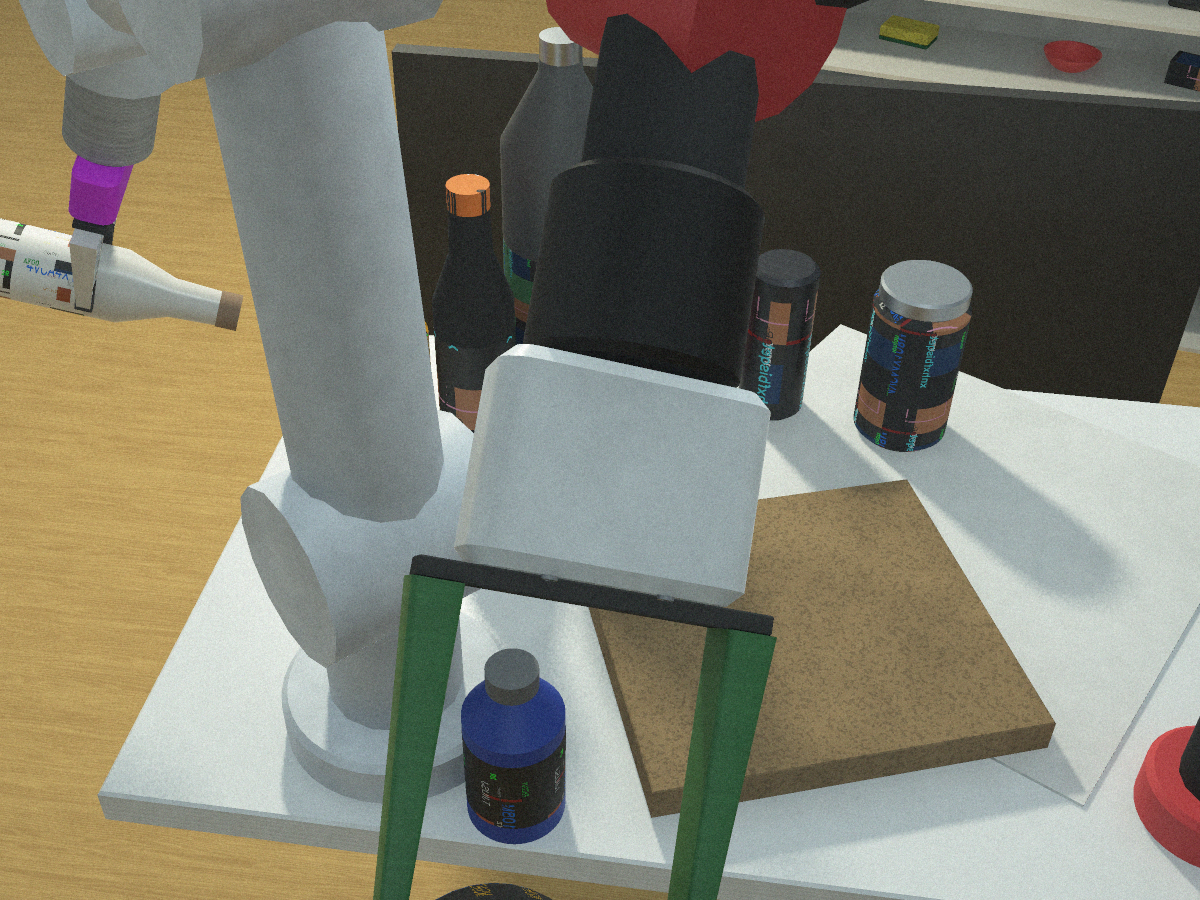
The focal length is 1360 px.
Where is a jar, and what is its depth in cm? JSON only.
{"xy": [912, 355], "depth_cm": 101.5}
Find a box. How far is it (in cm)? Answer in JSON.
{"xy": [842, 658], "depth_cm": 87.5}
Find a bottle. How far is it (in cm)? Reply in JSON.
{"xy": [469, 301], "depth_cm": 96.4}
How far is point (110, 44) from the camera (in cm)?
85.5
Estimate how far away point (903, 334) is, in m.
1.008
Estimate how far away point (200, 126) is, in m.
2.909
